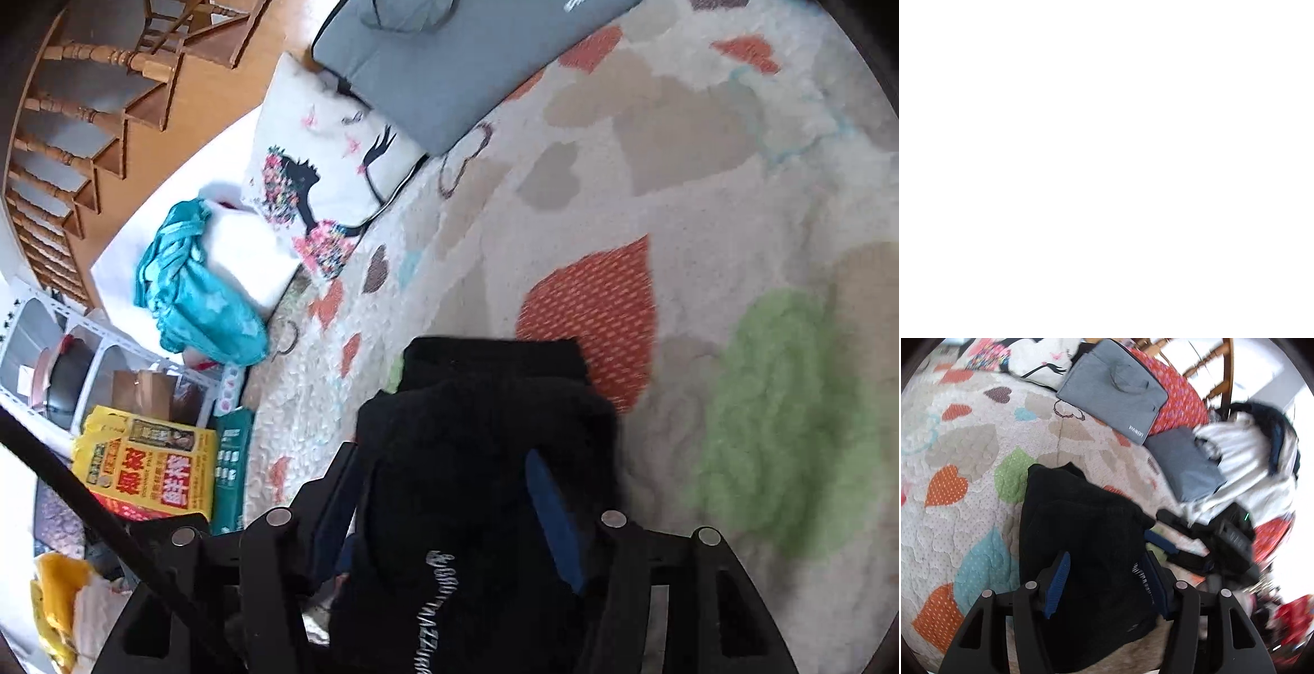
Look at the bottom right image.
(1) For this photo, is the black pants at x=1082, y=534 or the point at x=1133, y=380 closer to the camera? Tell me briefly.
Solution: The black pants at x=1082, y=534.
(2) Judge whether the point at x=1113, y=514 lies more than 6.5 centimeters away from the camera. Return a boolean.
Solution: True
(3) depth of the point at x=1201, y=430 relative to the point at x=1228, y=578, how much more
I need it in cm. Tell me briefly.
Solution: Looks like 48.0 centimeters.
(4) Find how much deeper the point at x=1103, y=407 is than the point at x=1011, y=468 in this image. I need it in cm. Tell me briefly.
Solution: 25.7 centimeters farther.
